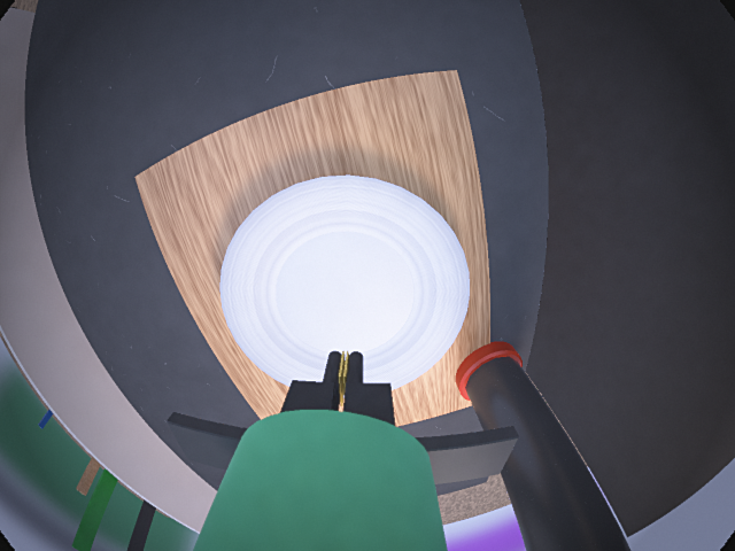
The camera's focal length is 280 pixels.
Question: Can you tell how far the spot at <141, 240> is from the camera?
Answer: roughly 8.9 in

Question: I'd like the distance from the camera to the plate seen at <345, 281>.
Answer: roughly 10.1 in

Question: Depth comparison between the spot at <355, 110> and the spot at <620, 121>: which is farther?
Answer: the spot at <620, 121>

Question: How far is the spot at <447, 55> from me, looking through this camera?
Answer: roughly 7.2 in

